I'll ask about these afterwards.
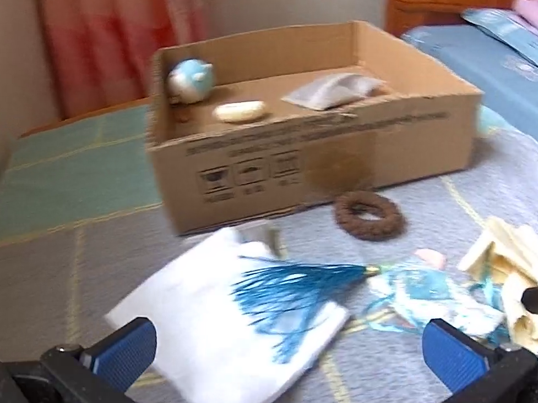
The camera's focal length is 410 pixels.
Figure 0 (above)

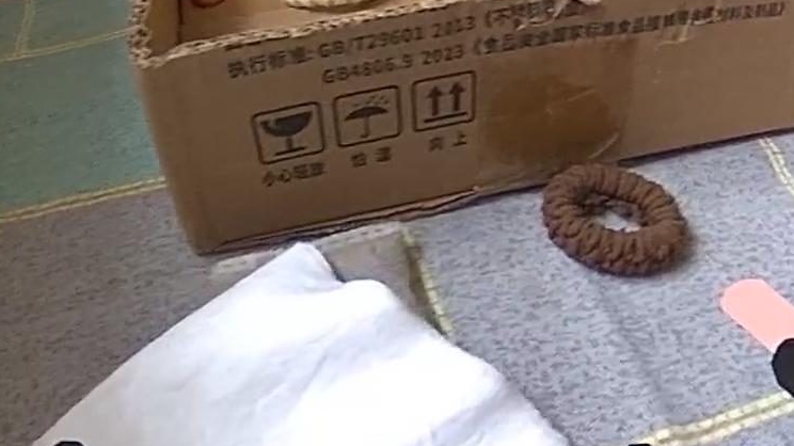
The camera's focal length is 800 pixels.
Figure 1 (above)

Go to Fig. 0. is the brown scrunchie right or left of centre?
Right

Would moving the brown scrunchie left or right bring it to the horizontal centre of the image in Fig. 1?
Left

